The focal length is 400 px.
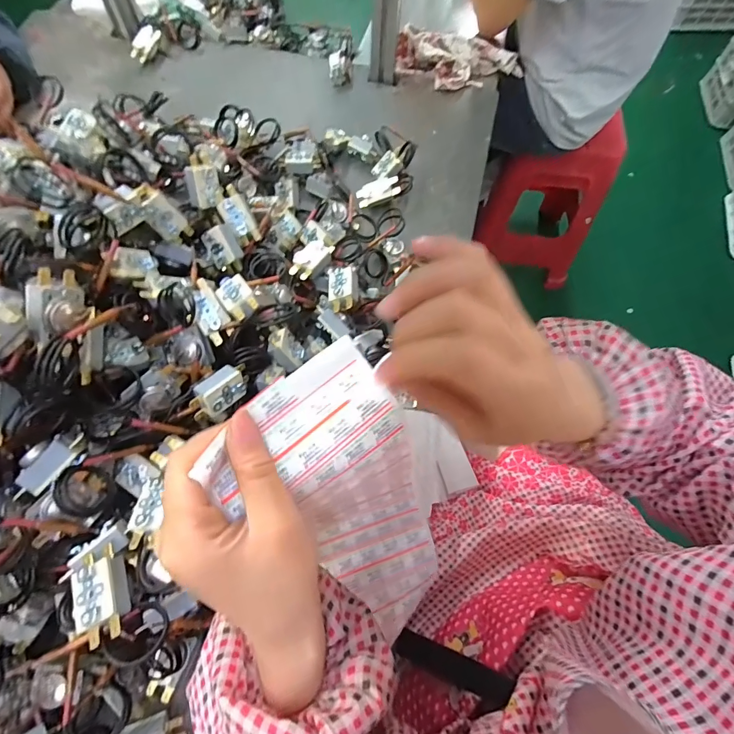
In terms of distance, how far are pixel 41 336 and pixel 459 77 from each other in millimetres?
727

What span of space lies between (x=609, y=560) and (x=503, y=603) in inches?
4.91

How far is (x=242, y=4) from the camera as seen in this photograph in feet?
2.402

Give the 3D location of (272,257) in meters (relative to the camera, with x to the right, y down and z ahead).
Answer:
(-0.107, -0.124, 0.456)

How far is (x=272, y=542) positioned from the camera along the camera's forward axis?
184 mm

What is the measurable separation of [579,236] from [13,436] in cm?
131.4

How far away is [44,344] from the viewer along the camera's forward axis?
266 mm

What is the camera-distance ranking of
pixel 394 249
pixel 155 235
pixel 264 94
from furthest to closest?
pixel 264 94, pixel 394 249, pixel 155 235

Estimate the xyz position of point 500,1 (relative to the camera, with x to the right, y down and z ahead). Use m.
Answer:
(0.238, -0.650, 0.711)

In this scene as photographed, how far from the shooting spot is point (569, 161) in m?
1.009

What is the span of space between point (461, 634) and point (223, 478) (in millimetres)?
357

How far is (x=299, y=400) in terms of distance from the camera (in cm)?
21.5

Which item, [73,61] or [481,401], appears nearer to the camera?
[481,401]

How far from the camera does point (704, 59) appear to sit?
1863mm

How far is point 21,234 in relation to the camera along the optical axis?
0.291 m

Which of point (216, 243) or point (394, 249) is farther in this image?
point (394, 249)

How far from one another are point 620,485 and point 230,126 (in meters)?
0.619

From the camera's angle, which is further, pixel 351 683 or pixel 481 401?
pixel 351 683

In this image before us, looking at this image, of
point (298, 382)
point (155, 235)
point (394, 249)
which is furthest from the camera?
point (394, 249)

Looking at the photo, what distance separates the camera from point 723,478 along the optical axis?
26.3 cm

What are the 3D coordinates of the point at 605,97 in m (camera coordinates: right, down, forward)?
(0.483, -0.547, 0.811)

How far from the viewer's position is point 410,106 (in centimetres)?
65.7

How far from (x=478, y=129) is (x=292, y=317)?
0.464 metres
